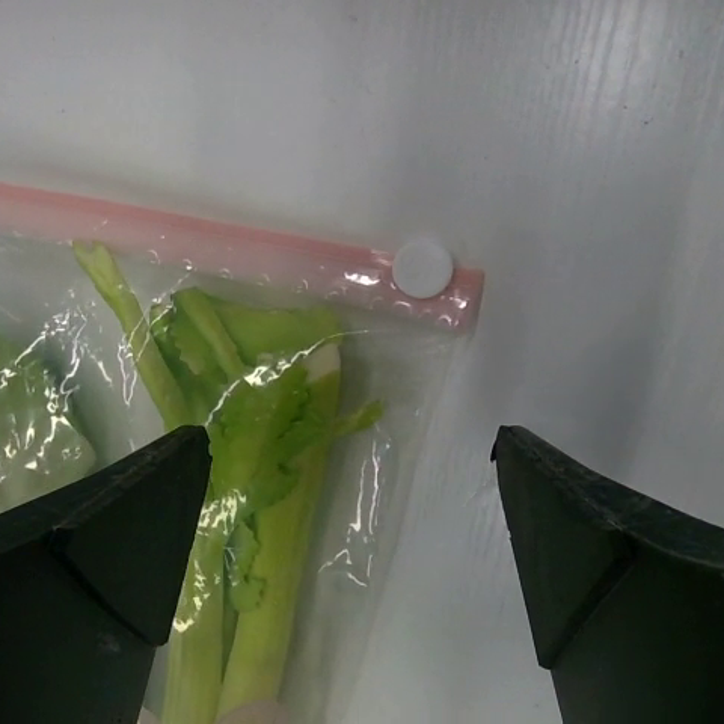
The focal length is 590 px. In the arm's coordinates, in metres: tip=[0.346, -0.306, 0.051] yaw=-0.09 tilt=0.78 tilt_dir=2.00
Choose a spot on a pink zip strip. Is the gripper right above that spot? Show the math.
Pink zip strip: at (328, 270)
Going straight down, the gripper lands at: (394, 407)
Gap right in the picture ≈ -0.021 m
Gap up in the picture ≈ 0.039 m
Picture right, in the arm's axes = (cos(yaw), sin(yaw)) = (cos(-0.09), sin(-0.09)) = (0.996, -0.090)
Picture up, in the arm's axes = (-sin(yaw), cos(yaw)) = (0.090, 0.996)
Move = gap right × picture right + gap up × picture up = -0.021 × (0.996, -0.090) + 0.039 × (0.090, 0.996) = (-0.017, 0.041) m
Goal = tip + move = (0.346, -0.306) + (-0.017, 0.041) = (0.329, -0.265) m
Length of the move = √((-0.017)² + 0.041²) = 0.044 m
Lined up (within 0.02 m)? 0.044 ≥ 0.02, so no
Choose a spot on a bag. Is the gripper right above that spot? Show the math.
Bag: at (276, 340)
Going straight down, the gripper lands at: (394, 407)
Gap right in the picture ≈ -0.029 m
Gap up in the picture ≈ 0.020 m
Picture right, in the arm's axes = (cos(yaw), sin(yaw)) = (cos(-0.09), sin(-0.09)) = (0.996, -0.090)
Picture up, in the arm's axes = (-sin(yaw), cos(yaw)) = (0.090, 0.996)
Move = gap right × picture right + gap up × picture up = -0.029 × (0.996, -0.090) + 0.020 × (0.090, 0.996) = (-0.027, 0.023) m
Goal = tip + move = (0.346, -0.306) + (-0.027, 0.023) = (0.319, -0.283) m
Length of the move = √((-0.027)² + 0.023²) = 0.035 m
Lined up (within 0.02 m)? 0.035 ≥ 0.02, so no
